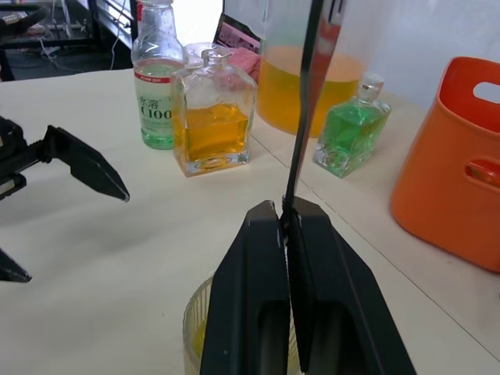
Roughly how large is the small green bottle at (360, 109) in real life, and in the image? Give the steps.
Physical span: about 13.8 cm
Edges: (332, 172), (376, 74)
Apparent span = sqrt((376 - 332)^2 + (172 - 74)^2) = 107 px
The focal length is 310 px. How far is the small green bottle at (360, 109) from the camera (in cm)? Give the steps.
Depth = focal length * physical span / apparent span = 310 * 13.8 / 107 = 40.0 cm
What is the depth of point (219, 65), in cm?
34.8
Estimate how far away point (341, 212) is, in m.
0.375
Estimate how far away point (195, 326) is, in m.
0.172
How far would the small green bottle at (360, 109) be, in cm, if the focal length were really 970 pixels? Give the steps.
Depth = focal length * physical span / apparent span = 970 * 13.8 / 107 = 125.1 cm
